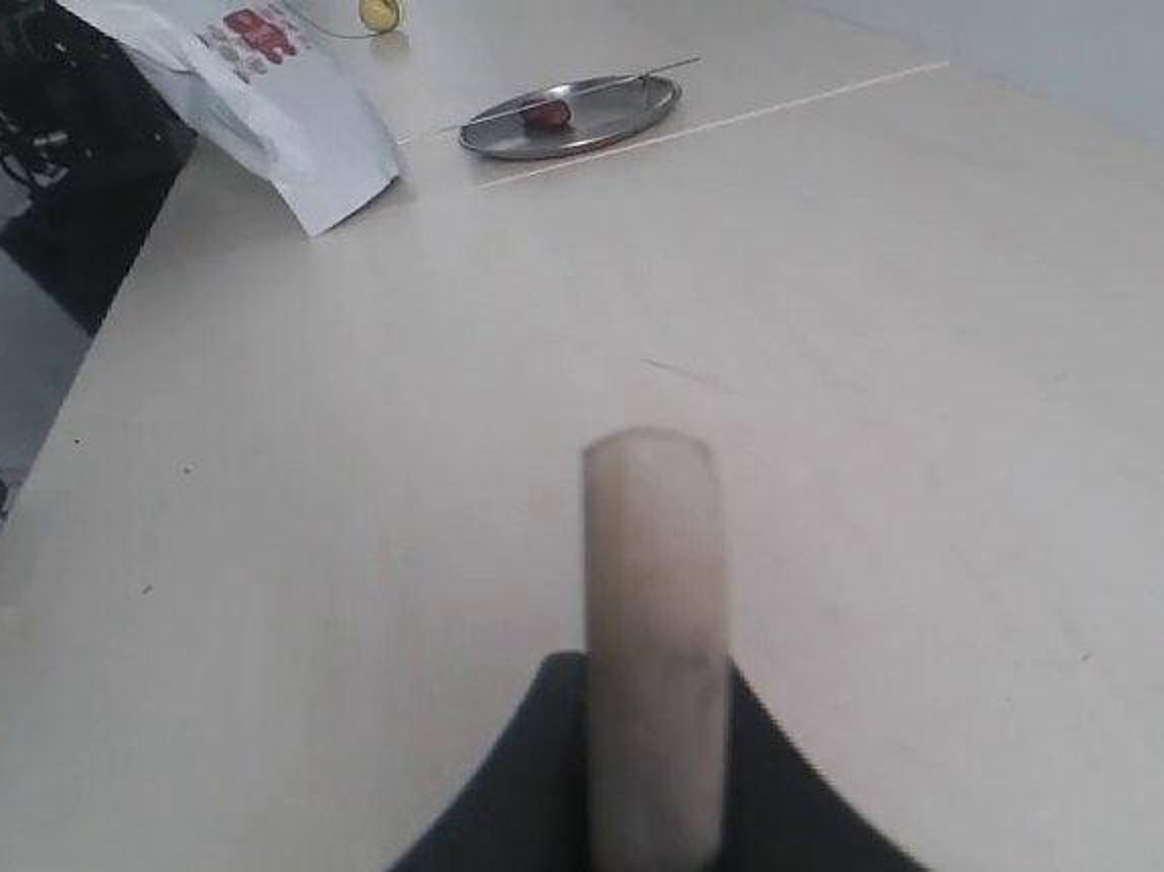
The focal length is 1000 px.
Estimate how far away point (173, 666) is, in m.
0.399
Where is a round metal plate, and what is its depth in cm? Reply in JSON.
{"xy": [613, 106], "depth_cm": 91.2}
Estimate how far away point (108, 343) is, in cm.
67.8
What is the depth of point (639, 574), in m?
0.078
